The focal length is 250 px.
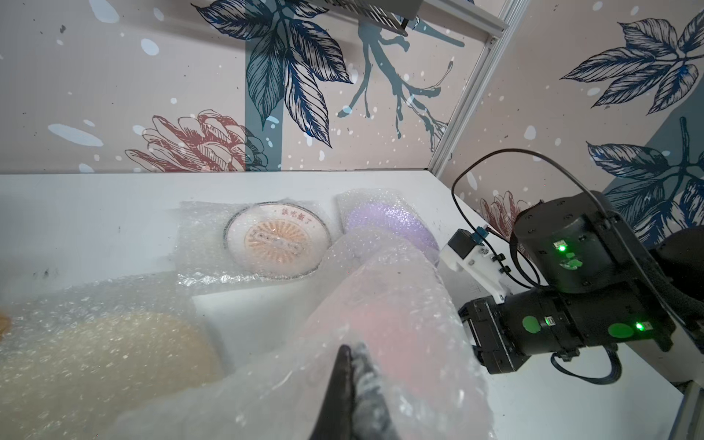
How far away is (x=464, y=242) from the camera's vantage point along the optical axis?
12.35 inches

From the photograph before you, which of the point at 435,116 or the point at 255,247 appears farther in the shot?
the point at 435,116

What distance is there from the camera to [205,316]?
1.031 ft

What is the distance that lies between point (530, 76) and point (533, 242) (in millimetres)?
631

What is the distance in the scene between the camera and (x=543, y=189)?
2.084 feet

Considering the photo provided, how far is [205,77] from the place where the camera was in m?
0.476

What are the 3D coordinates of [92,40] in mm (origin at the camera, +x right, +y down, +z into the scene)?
(-401, -255, 383)

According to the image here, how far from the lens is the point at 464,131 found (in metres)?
0.827

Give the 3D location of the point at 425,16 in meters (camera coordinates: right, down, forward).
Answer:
(0.181, -0.450, 0.597)

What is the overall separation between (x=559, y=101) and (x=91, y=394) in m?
0.898

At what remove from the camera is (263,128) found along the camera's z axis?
58.1 cm

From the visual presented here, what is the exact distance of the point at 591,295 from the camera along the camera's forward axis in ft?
0.700

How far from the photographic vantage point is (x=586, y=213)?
0.198m

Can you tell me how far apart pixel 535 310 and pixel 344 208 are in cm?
36.1

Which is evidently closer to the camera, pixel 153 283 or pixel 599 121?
pixel 153 283

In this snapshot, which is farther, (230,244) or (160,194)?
(160,194)

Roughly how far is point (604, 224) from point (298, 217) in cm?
42.4

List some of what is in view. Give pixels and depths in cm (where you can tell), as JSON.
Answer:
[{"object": "wrapped cream plate", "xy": [95, 354], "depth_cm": 22.8}, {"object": "film", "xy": [396, 323]}]
